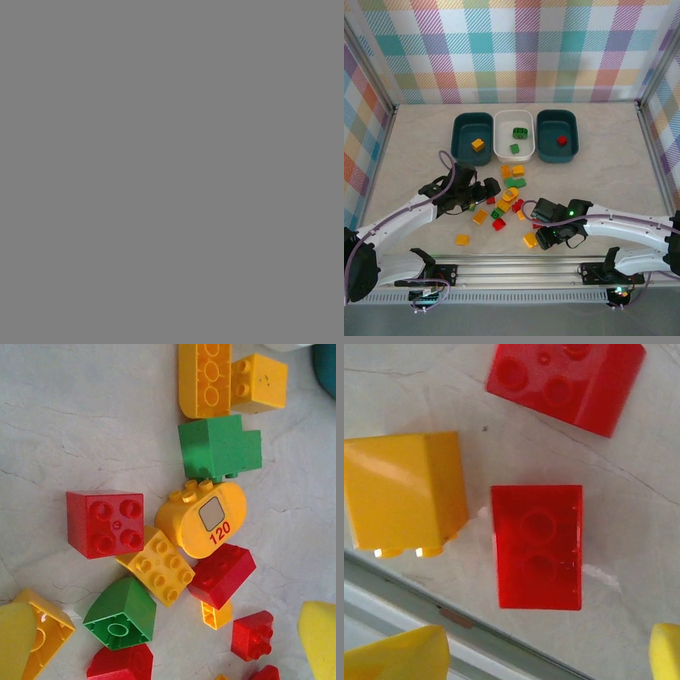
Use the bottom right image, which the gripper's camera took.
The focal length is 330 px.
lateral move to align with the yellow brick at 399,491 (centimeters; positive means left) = +4.9
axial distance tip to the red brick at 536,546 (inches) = 1.3
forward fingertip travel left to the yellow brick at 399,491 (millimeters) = 33
